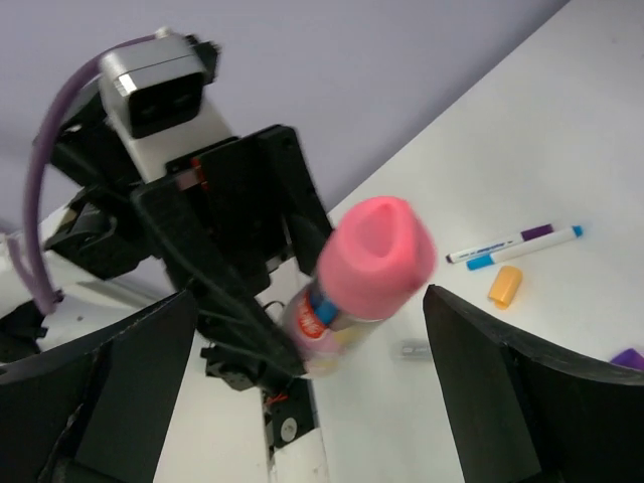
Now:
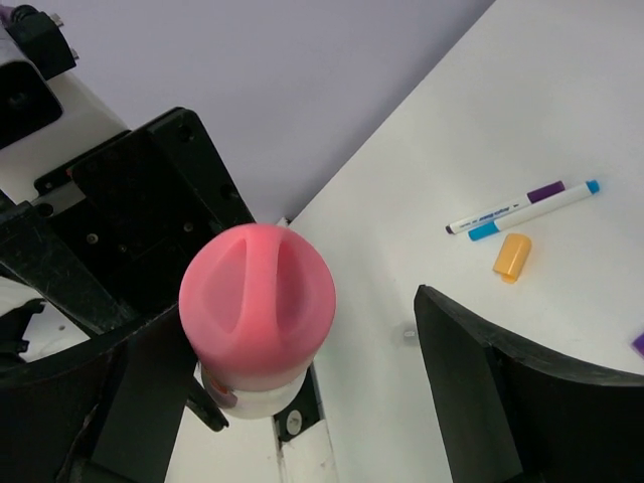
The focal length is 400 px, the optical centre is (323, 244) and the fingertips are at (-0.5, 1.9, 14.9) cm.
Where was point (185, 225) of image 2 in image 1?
[255, 222]
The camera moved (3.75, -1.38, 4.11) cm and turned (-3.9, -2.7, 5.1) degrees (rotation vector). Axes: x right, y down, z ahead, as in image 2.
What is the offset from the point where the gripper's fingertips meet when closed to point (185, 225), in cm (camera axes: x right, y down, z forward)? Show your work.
Same point in image 1: (255, 222)
Lens distortion: small
With the camera's turn undone = (255, 222) rotated by (3.9, 2.7, -5.1) degrees = (271, 200)
Parallax in x = 271 − 185 = 86 px
Pixels from centre = 271 − 323 = -52 px
Depth = (focal length × move right − pixels from centre × move ahead) / parallax = (400 × 3.75 − (-52) × 4.11) / 86 = (1500 − (-213.72)) / 86 = 1713.72 / 86 = 19.9 cm
Right of the camera = (x − centre x) × depth / focal length = (185 − 323) × 19.9 / 400 = -6.9 cm
Down from the camera = (y − centre y) × depth / focal length = (225 − 244) × 19.9 / 400 = -0.9 cm
Offset = (right, down, depth) − fingertips = (-6.9, -0.9, 19.9) − (-0.5, 1.9, 14.9) = (-6.4, -2.8, 5.0) cm
Between the fingers? no
